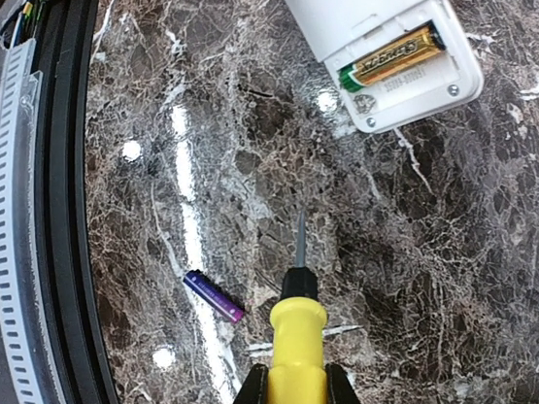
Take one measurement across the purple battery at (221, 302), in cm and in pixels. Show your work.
Physical span ≈ 4.4 cm
Opposite edges: (187, 273), (240, 319)
Span in pixels = √((240 - 187)² + (319 - 273)²) = 70 px
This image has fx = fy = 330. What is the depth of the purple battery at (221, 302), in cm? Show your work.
Distance from the camera = focal length × physical span / span in pixels = 330 × 4.4 / 70 = 20.7 cm
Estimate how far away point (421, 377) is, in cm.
18.9
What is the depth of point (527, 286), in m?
0.19
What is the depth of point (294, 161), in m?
0.21
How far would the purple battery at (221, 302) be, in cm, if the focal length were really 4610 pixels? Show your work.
Distance from the camera = focal length × physical span / span in pixels = 4610 × 4.4 / 70 = 289.8 cm
